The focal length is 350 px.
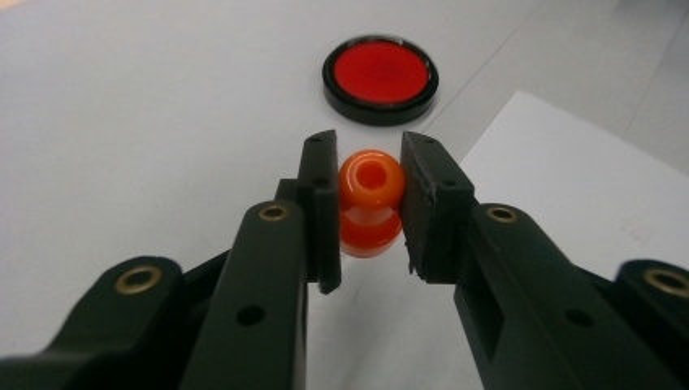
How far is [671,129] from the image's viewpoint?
0.673 ft

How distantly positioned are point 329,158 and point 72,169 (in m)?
0.16

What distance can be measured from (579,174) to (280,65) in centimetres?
18.5

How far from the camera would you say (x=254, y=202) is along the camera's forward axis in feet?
0.56

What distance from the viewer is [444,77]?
0.736 ft

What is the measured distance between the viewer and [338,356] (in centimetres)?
13.6

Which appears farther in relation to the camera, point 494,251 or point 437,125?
point 437,125

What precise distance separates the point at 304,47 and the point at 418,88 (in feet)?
0.28

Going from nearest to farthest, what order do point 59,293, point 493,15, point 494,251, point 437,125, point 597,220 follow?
1. point 494,251
2. point 59,293
3. point 597,220
4. point 437,125
5. point 493,15

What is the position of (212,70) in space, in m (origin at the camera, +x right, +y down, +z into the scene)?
(-0.084, -0.079, 0.222)

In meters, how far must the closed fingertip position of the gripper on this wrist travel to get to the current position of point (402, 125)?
0.10

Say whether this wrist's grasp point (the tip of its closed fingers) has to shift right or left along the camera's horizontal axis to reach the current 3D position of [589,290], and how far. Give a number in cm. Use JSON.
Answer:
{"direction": "right", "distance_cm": 3.5}

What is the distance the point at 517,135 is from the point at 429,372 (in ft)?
0.45

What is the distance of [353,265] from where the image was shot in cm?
15.6

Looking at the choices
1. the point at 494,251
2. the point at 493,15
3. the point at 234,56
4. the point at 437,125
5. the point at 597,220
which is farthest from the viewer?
the point at 493,15

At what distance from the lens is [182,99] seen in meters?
0.21

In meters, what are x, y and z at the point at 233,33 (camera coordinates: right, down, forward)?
(-0.077, -0.112, 0.242)

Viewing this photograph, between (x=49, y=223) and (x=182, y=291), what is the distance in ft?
0.49

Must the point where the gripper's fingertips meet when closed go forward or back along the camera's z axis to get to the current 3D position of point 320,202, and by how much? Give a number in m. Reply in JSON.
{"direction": "back", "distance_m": 0.028}

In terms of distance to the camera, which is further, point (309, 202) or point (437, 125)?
point (437, 125)

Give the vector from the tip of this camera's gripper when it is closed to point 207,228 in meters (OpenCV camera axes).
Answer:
(-0.069, 0.020, 0.056)

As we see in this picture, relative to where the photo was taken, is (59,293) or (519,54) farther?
(519,54)

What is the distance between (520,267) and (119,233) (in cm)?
16.7

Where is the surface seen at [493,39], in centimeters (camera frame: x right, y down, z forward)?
(10.4, -10.9, 24.7)

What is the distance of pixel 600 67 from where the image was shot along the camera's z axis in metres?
0.23

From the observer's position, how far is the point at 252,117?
201 millimetres

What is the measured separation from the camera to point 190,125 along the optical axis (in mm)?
197
